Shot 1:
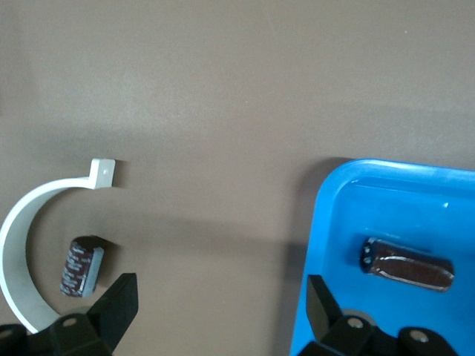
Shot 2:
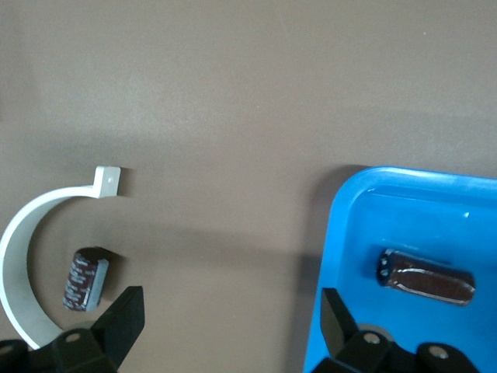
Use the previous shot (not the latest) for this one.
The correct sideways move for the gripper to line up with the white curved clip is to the left.
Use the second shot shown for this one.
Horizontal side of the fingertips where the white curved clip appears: left
